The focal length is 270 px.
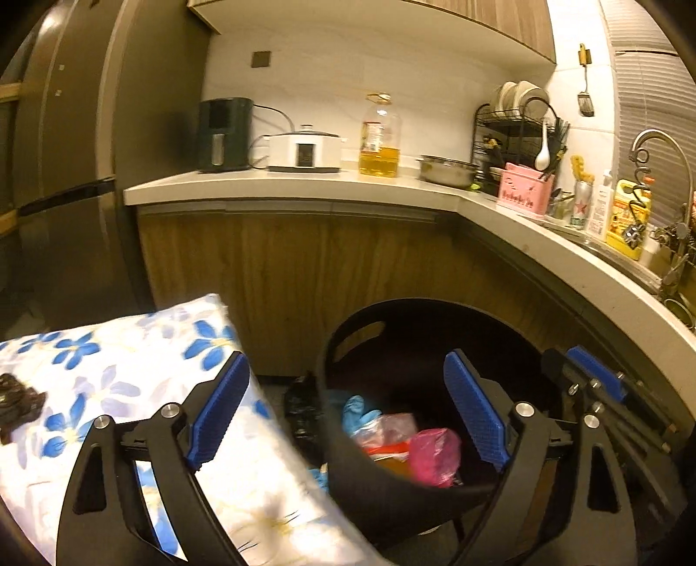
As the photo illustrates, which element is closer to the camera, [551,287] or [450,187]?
[551,287]

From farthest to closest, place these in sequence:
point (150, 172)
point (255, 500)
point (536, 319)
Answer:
point (150, 172) → point (536, 319) → point (255, 500)

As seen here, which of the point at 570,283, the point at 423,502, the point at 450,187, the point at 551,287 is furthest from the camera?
the point at 450,187

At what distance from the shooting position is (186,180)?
2.134 ft

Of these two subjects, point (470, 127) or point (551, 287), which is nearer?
point (551, 287)

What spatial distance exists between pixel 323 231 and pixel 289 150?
0.342 m

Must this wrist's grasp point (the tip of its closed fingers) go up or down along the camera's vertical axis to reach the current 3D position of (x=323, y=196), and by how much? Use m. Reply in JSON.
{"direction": "up", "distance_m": 0.256}

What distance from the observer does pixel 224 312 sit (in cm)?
39.6

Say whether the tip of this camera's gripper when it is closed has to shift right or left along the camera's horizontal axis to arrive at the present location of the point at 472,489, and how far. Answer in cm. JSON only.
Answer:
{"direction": "right", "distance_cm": 7.1}

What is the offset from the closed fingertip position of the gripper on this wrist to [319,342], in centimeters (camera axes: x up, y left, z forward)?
(-15.6, 8.9, 74.5)

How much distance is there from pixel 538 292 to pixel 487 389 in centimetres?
43.2

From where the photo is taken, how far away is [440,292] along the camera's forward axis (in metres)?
0.801

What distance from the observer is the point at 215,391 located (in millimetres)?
80

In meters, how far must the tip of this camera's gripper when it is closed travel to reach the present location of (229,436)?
0.165

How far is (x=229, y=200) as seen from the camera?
2.106ft

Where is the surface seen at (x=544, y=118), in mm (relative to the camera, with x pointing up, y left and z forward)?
(613, -731, 641)

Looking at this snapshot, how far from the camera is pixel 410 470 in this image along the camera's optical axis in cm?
26.0

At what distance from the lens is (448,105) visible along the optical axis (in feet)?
3.304

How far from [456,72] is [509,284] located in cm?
113.7

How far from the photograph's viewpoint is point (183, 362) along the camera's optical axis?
0.901ft

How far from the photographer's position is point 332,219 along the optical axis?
69.2 centimetres

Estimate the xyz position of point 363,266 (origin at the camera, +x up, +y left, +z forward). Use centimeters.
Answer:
(5.1, -5.0, 76.0)

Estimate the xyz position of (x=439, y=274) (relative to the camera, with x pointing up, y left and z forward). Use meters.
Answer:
(0.033, -0.284, 0.789)

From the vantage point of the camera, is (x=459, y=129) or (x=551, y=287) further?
(x=459, y=129)

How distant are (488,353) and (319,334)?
0.635m

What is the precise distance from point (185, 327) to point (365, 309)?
26.0 cm

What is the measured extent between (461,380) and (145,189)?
2.757 ft
